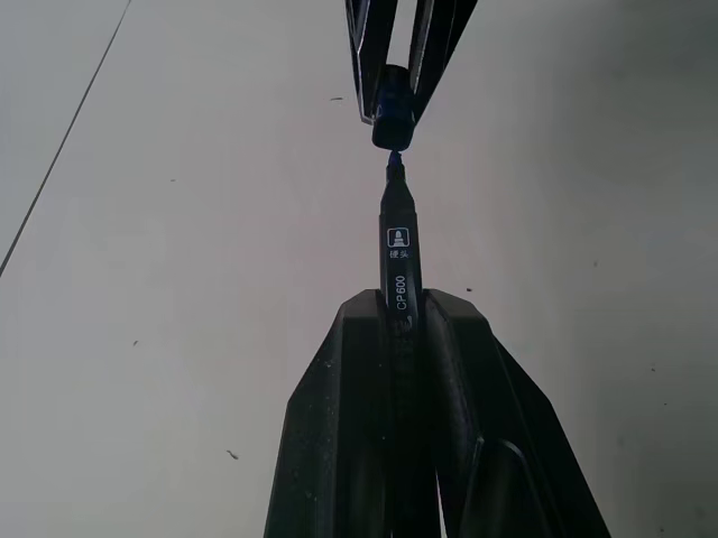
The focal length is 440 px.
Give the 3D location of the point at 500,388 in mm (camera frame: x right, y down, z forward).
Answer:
(21, 17, 64)

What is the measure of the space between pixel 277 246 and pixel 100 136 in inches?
5.46

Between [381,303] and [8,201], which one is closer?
[381,303]

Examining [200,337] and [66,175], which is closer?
[200,337]

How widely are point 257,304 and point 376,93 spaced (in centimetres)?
9.5

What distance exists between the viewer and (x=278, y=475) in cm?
6.0

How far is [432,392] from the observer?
76 millimetres

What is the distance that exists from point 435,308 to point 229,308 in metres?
0.11

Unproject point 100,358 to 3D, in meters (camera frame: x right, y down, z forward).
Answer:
(-0.099, 0.033, 0.167)

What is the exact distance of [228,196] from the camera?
209mm

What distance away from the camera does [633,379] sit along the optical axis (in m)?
0.15

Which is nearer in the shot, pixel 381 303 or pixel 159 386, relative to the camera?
pixel 381 303

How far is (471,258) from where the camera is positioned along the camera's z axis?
0.584 feet

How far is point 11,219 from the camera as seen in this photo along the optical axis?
214mm

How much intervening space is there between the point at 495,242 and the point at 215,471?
0.13 m

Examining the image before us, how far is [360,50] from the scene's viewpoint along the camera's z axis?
0.367 ft

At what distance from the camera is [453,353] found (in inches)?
2.71

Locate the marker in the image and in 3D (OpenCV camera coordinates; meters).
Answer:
(398,242), at (0.009, -0.006, 0.101)
